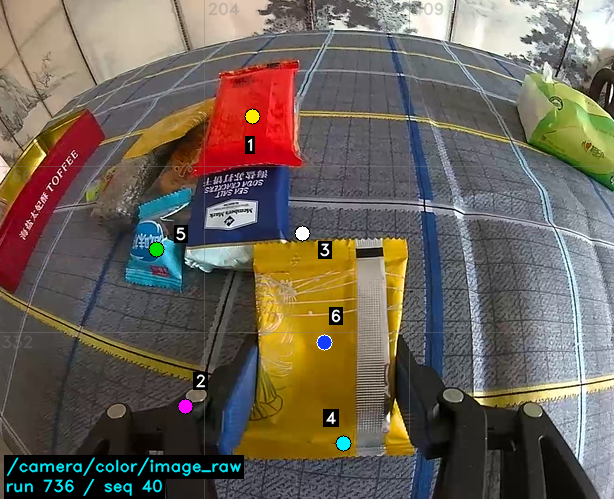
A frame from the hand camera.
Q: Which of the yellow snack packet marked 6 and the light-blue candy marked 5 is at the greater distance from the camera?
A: The light-blue candy
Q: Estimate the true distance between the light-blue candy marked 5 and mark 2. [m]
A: 0.097 meters
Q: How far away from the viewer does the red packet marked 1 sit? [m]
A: 0.153 meters
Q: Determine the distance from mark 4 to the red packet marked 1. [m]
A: 0.171 meters
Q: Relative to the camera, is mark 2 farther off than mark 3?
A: No
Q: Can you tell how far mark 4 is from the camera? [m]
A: 0.088 meters
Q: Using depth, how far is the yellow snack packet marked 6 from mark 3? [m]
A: 0.070 meters
